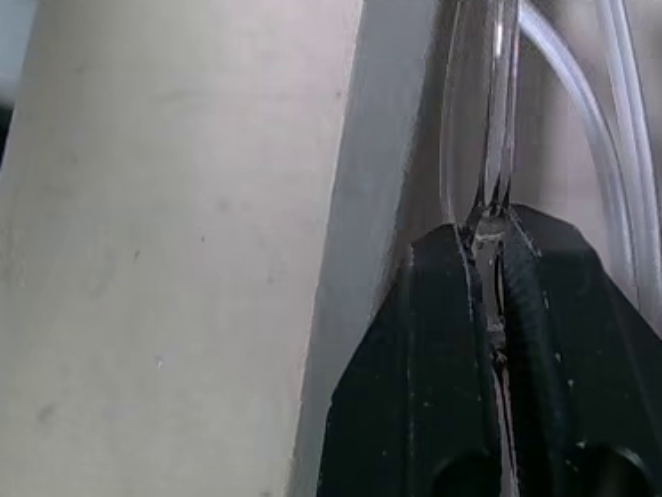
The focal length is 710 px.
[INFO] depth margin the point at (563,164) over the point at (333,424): 0.037 m
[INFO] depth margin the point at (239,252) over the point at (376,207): 0.036 m
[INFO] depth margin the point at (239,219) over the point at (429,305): 0.063 m
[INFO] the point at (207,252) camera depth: 0.138 m
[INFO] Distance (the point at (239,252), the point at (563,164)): 0.062 m
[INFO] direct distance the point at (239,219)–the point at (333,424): 0.076 m
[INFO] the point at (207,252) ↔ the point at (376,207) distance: 0.049 m
